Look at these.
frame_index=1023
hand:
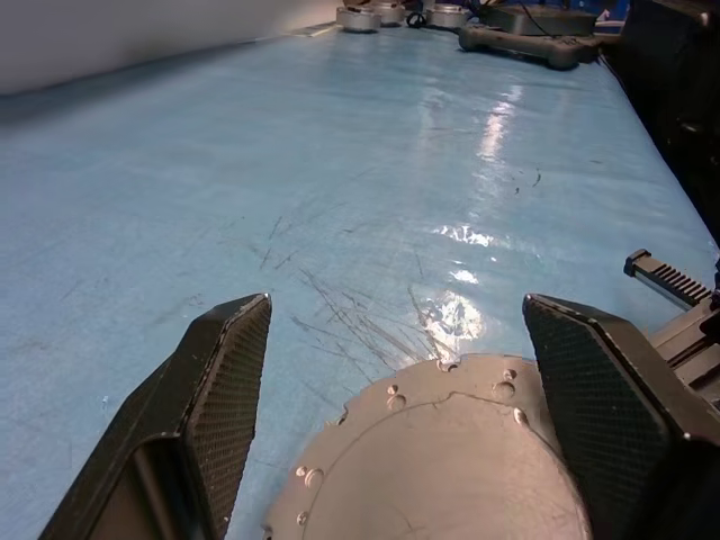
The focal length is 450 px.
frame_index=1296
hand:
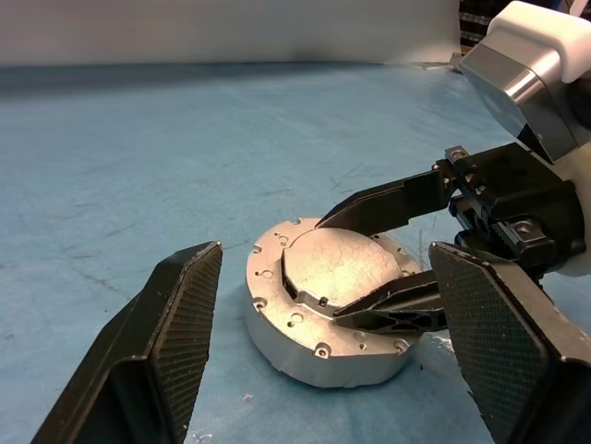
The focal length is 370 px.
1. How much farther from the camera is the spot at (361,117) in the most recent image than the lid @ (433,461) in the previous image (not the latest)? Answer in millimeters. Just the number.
410
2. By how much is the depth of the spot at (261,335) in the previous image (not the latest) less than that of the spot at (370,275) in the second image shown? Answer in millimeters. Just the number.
87
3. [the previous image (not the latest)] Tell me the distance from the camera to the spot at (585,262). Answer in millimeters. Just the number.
262
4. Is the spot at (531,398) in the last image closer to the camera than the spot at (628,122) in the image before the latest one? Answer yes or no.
yes
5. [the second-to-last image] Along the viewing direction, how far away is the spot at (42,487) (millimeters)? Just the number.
146
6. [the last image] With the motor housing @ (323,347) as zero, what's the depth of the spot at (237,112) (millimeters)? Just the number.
288
